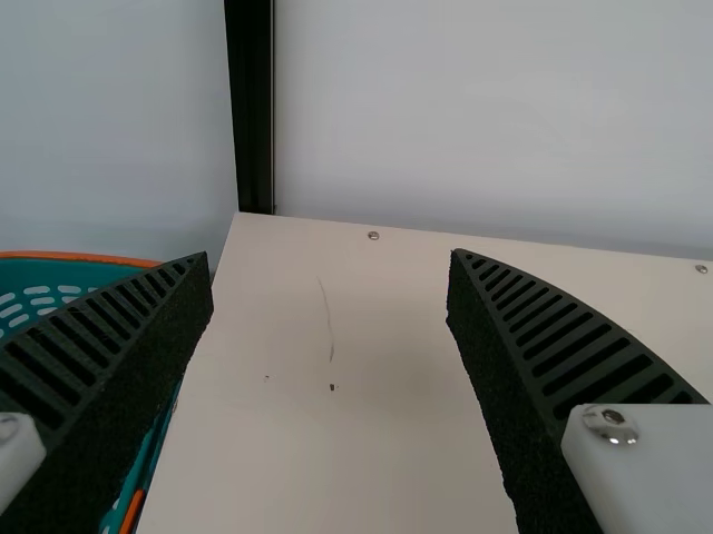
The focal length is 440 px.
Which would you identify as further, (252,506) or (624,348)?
(252,506)

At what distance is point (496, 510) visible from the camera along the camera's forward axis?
1.133 ft

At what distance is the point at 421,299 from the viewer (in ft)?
1.597

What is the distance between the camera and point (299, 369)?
1.341 feet

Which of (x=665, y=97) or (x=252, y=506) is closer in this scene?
(x=252, y=506)

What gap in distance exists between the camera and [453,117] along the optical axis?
50.9cm

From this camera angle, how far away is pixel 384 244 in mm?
542

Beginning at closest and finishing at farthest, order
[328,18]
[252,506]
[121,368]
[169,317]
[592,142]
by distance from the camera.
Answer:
[121,368], [169,317], [252,506], [328,18], [592,142]

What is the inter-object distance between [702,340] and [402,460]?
0.387 m

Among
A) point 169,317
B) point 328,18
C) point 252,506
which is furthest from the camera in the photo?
point 328,18

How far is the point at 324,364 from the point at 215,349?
0.343 feet

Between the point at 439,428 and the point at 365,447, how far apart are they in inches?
2.73

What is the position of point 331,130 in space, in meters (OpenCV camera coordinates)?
(-0.030, -0.156, 0.524)

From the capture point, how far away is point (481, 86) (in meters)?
0.482

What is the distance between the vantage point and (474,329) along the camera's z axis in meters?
0.113

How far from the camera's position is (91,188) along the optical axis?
0.582 m

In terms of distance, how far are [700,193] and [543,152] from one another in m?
0.231

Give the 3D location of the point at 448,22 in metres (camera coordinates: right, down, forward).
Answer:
(0.093, -0.242, 0.439)

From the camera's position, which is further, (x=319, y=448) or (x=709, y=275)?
(x=709, y=275)

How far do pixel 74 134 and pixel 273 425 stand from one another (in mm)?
433

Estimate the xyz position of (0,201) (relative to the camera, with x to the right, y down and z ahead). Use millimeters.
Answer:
(-496, -81, 599)

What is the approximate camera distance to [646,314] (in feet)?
1.675

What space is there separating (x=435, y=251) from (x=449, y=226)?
9.1 centimetres
